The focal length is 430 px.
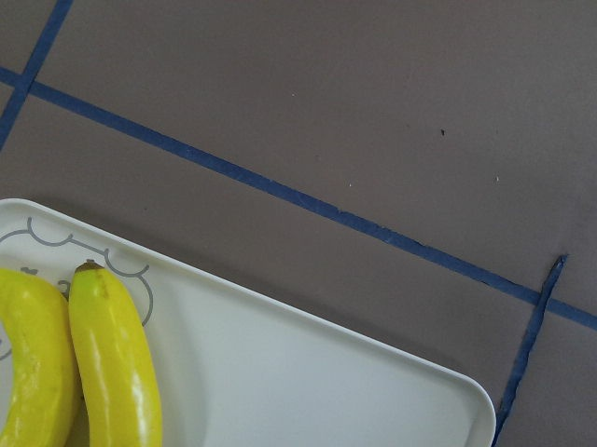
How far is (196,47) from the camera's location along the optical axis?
12.23 inches

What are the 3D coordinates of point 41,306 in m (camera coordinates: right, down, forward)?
(-0.159, 0.050, 0.268)

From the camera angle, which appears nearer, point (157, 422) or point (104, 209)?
point (157, 422)

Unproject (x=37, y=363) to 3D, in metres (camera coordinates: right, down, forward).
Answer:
(-0.157, 0.083, 0.259)

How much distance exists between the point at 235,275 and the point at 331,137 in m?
0.121

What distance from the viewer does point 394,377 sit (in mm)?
306

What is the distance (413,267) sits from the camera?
0.315 meters

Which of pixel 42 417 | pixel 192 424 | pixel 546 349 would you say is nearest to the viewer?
pixel 42 417

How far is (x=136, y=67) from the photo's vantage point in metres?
0.306

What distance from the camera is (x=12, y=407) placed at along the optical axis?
0.846ft

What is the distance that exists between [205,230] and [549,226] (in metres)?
0.255

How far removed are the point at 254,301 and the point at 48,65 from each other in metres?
0.219

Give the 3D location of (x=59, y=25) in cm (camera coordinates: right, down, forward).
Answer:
(-16.9, -14.1, 30.3)

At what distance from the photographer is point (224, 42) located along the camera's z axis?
31.2cm

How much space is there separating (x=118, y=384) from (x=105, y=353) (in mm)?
20

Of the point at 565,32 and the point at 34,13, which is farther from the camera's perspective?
the point at 565,32

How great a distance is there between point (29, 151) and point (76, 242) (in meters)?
0.071

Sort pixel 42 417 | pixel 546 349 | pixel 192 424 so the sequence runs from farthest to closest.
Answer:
pixel 546 349 → pixel 192 424 → pixel 42 417

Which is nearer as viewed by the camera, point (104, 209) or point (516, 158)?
point (104, 209)

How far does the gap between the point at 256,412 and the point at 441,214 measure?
0.192m

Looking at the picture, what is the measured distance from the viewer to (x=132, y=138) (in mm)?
304

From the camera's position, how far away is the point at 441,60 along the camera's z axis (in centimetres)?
32.5

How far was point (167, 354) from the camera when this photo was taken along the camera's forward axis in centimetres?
29.6
